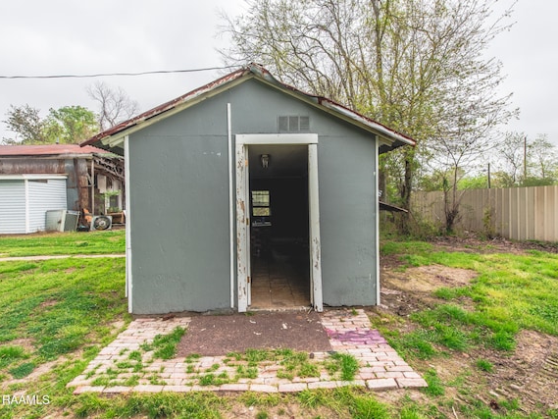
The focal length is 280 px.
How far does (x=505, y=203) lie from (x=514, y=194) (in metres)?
0.36

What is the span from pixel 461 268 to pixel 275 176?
5780 mm

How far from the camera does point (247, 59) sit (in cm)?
916

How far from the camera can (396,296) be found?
4525 millimetres

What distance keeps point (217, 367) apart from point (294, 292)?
7.29ft

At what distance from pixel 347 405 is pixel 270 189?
8.89 metres

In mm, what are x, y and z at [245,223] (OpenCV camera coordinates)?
(-461, 191, 3867)

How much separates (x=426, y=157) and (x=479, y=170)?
75.0 inches

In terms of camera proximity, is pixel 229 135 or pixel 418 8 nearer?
pixel 229 135

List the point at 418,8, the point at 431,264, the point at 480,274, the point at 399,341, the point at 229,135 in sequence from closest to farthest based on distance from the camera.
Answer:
the point at 399,341, the point at 229,135, the point at 480,274, the point at 431,264, the point at 418,8

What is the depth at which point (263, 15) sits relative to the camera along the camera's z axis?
340 inches

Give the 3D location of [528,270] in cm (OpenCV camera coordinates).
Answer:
(479, 117, 545)

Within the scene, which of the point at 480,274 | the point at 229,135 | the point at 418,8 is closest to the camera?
the point at 229,135

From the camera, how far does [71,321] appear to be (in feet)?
12.2

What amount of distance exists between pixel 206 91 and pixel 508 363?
4.53 metres

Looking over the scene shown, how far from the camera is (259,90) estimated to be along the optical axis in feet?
12.9

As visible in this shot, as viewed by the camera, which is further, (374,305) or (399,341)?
(374,305)

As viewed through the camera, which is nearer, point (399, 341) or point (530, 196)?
point (399, 341)

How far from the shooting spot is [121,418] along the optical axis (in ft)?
6.57

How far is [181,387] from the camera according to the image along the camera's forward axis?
91.0 inches

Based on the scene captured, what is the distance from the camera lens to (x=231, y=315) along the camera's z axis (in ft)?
12.5

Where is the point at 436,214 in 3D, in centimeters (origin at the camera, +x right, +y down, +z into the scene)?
(574, 18, 1028)

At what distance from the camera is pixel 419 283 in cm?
520
